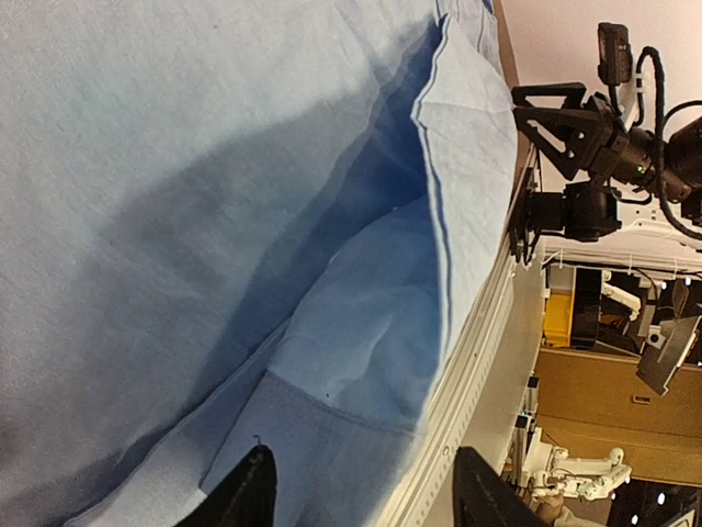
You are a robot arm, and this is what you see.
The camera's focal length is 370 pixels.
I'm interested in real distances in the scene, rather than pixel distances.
Question: How far would I have to move to get from the point at (647, 400) to the point at (579, 214) in a straight line?
Answer: 257 cm

Question: distance from camera to the point at (258, 186)?
Answer: 13 cm

Question: Based on this photo, what's the distance between the point at (258, 186) and the point at (383, 65)?
Answer: 11 cm

Question: How much is the distance from the point at (85, 228) to the point at (278, 369)?
Answer: 9 cm

Question: If I'm looking through this camera, how far away is the point at (579, 214)?
Answer: 47 cm

Question: between the point at (418, 79) and the point at (278, 369) which is further from camera
Answer: the point at (418, 79)

Question: Work out how far the point at (647, 400) is from the camera's viewpoint.
Answer: 203 cm

Question: Pick the nearer of the point at (85, 228) and the point at (383, 65).
Answer: the point at (85, 228)

